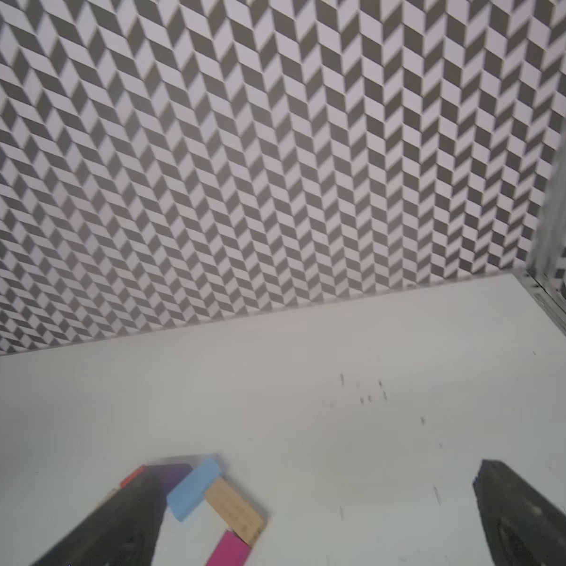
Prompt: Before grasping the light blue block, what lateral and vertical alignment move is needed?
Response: 10.6 centimeters to the left; 24.4 centimeters down

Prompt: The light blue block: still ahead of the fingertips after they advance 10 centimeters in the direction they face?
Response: Yes

